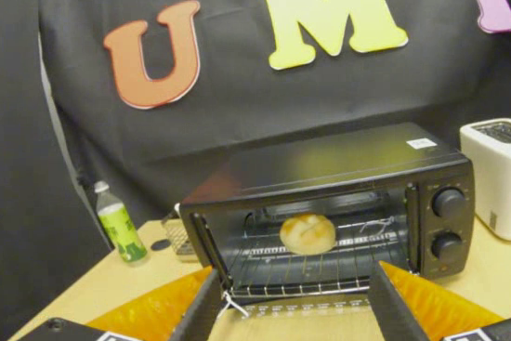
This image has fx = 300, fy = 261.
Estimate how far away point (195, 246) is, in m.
0.33
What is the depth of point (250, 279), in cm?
36.2
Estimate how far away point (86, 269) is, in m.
0.68
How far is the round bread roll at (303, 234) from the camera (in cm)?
37.1
